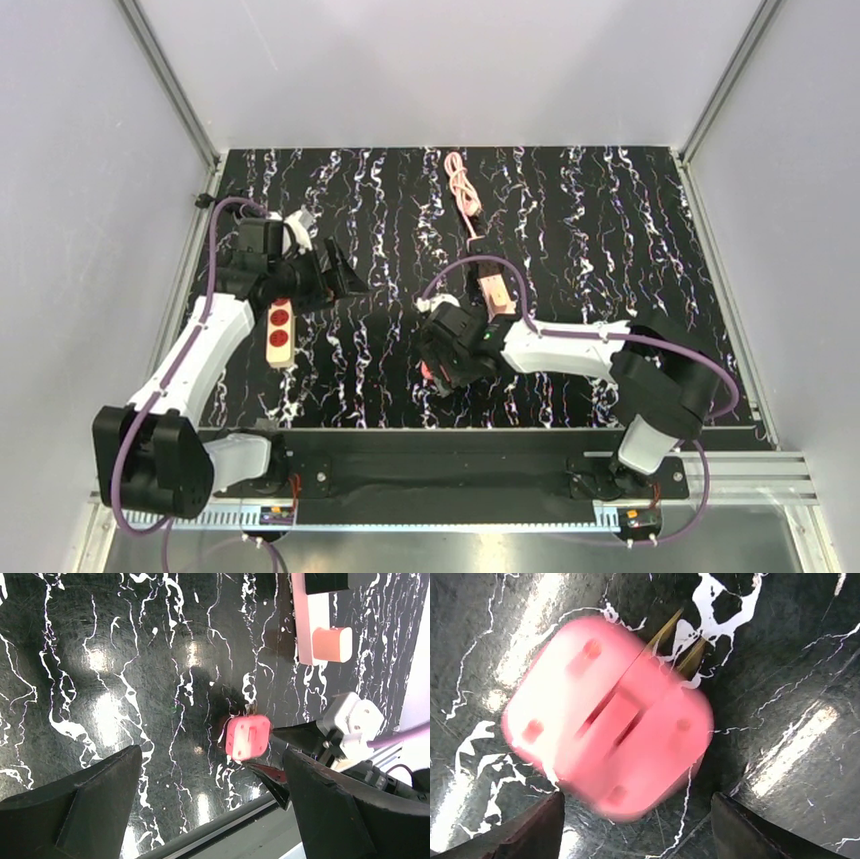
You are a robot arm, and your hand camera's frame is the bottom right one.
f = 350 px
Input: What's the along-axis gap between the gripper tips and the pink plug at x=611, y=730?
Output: Approx. 6 millimeters
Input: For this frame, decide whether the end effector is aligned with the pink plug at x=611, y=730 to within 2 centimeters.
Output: No
